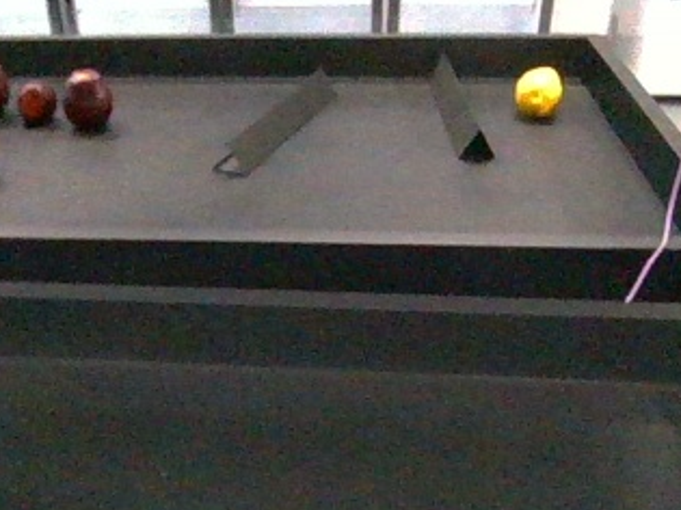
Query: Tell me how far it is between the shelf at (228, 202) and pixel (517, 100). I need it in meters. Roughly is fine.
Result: About 0.5 metres apart.
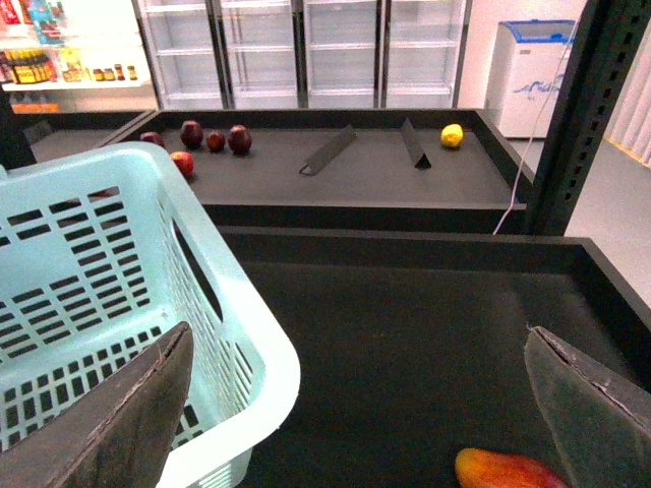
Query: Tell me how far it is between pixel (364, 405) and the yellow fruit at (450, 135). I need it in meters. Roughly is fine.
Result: About 1.0 metres apart.
